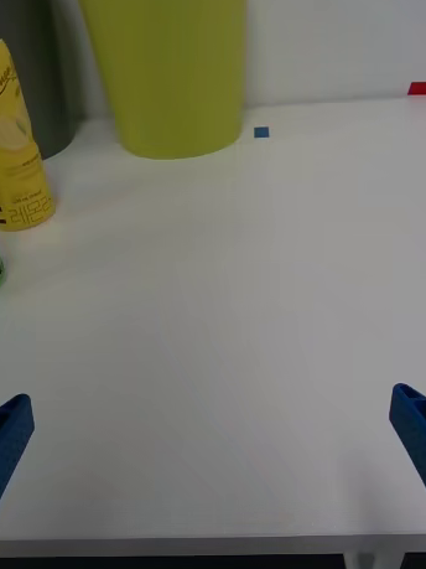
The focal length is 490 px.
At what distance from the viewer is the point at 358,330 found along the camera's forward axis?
32.2 cm

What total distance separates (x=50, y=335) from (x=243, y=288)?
0.143 meters

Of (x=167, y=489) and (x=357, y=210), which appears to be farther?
(x=357, y=210)

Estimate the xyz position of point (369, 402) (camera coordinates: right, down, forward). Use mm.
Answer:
(88, 66, 277)

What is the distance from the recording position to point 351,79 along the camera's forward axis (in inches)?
26.80

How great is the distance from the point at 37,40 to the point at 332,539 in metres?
0.558

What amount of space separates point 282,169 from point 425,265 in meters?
0.211

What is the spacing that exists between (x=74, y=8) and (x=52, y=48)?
3.62 inches

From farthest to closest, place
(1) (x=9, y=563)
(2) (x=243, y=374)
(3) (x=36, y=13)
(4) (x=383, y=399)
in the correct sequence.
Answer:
(3) (x=36, y=13), (2) (x=243, y=374), (4) (x=383, y=399), (1) (x=9, y=563)

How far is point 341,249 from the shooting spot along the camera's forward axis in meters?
0.398

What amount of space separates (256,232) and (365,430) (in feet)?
0.694

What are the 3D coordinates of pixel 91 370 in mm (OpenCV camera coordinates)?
(-78, 54, 312)

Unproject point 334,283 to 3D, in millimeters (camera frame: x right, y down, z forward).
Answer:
(91, -1, 363)

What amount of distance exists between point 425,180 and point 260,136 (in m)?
0.213

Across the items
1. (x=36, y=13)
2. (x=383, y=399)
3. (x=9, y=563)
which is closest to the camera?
(x=9, y=563)

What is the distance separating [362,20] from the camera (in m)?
0.631

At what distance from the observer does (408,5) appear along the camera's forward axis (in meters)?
0.619

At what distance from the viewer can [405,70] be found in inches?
26.44

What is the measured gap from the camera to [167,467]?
254 mm

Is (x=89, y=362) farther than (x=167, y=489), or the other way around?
(x=89, y=362)

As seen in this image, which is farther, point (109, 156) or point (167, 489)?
point (109, 156)

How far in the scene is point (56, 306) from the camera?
36.5 cm

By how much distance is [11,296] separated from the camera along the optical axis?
0.379 meters
